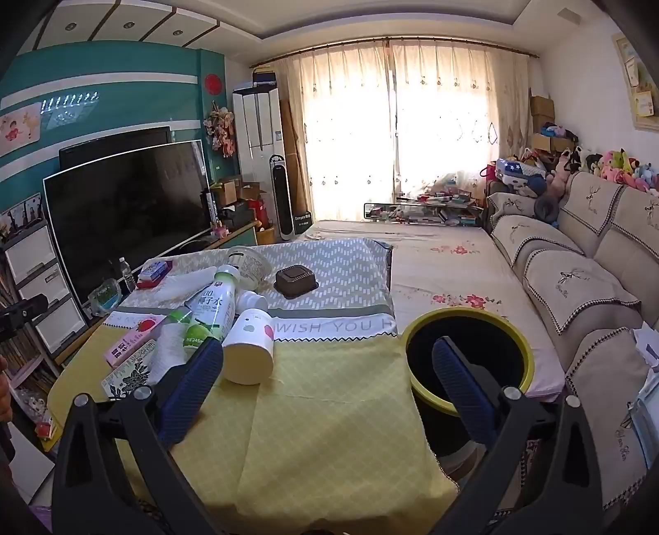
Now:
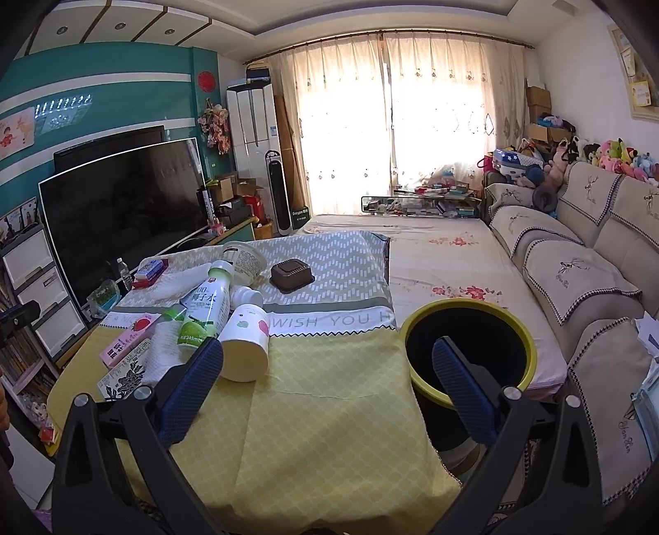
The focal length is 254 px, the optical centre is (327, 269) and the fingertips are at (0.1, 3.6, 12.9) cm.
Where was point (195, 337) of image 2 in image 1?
[200, 340]
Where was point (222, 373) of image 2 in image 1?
[225, 375]
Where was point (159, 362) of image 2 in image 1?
[165, 363]
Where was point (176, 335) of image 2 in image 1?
[182, 337]
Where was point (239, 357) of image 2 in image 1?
[244, 360]
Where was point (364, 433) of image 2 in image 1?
[365, 436]
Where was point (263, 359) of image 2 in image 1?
[268, 363]
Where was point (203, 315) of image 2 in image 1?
[209, 318]
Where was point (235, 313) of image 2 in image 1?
[241, 317]
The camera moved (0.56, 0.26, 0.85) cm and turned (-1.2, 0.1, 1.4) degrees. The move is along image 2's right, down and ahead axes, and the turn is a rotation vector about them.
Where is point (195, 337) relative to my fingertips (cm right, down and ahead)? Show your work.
Match in image 1: (200, 340)
Lens distortion: too large to triangulate
Estimated depth ≈ 26.7 cm
Right of the camera ≈ -15.9 cm
Down from the camera ≈ 8.2 cm
From the fingertips = (right, down, depth) − fingertips = (-15.9, 8.2, 26.7) − (0.1, 3.6, 12.9) = (-16.0, 4.6, 13.8) cm
Between the fingers? no
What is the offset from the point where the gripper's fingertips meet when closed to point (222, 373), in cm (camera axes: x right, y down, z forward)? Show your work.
Match in image 1: (225, 375)
Lens distortion: too large to triangulate
Estimated depth ≈ 25.6 cm
Right of the camera ≈ -12.0 cm
Down from the camera ≈ 12.0 cm
From the fingertips = (right, down, depth) − fingertips = (-12.0, 12.0, 25.6) − (0.1, 3.6, 12.9) = (-12.1, 8.4, 12.7) cm
Between the fingers? no
